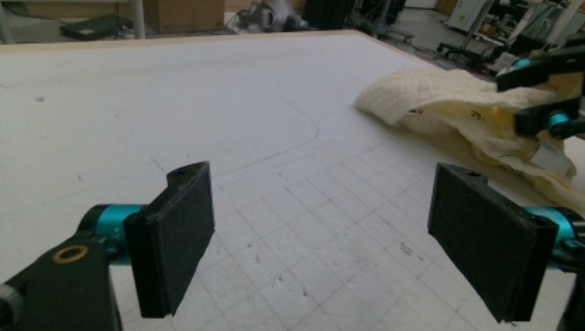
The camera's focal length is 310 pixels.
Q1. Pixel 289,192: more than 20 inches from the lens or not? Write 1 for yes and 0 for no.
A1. 0

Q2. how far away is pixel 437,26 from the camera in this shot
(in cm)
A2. Approximately 431.0 centimeters.

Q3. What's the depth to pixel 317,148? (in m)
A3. About 0.256 meters from the camera.

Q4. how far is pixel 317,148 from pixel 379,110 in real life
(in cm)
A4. Just about 9.8 centimeters.

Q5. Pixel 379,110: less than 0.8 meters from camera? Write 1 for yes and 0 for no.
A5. 1

